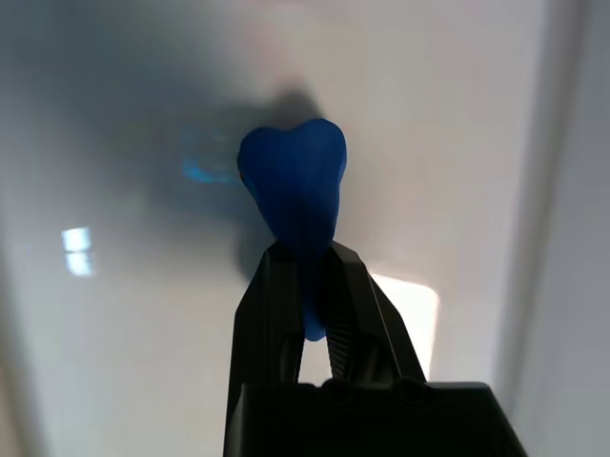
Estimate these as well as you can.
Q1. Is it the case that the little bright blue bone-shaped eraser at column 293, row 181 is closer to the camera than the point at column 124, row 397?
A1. Yes.

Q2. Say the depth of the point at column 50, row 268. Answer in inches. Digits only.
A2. 5.9

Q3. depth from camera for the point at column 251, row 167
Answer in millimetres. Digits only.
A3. 126

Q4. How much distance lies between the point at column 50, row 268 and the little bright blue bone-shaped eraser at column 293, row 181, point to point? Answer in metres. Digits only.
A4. 0.106

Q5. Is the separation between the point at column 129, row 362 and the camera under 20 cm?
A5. Yes.

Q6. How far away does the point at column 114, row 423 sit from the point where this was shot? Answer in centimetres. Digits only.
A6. 18.0

